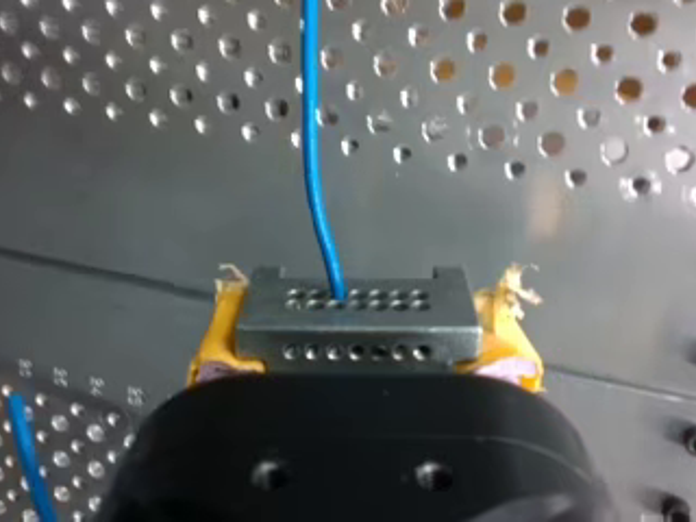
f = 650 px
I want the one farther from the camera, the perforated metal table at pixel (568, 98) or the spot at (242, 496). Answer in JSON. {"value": "perforated metal table at pixel (568, 98)"}
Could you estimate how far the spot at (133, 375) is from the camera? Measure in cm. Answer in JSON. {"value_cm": 29.4}
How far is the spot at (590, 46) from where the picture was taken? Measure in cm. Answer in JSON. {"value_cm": 20.9}
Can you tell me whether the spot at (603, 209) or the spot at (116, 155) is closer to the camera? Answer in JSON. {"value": "spot at (603, 209)"}
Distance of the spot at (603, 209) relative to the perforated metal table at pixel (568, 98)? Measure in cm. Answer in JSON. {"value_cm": 3.9}
